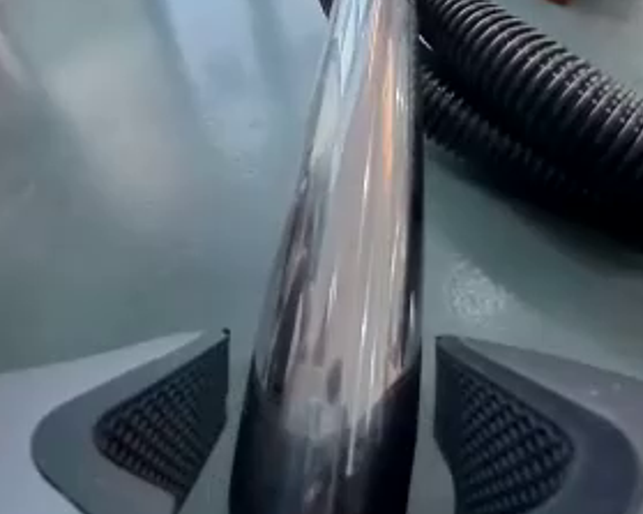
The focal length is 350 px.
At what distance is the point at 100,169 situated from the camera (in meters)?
0.163

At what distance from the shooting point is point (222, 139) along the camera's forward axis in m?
0.165

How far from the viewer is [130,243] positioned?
0.141 metres

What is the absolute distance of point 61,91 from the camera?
0.706 feet

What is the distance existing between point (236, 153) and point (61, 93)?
18.2 cm

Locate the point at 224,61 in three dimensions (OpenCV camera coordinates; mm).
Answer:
(-67, -128, 204)

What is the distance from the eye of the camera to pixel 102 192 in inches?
6.13

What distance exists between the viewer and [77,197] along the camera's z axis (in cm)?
15.6

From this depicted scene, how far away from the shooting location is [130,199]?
0.152 m

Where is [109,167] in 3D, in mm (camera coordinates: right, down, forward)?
(-111, -42, 163)

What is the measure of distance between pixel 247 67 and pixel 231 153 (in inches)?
3.12

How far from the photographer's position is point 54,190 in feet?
0.524

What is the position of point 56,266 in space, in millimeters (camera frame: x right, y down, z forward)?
(-118, 10, 140)

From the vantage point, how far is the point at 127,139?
17.2 cm

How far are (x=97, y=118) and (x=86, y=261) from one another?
0.106 metres
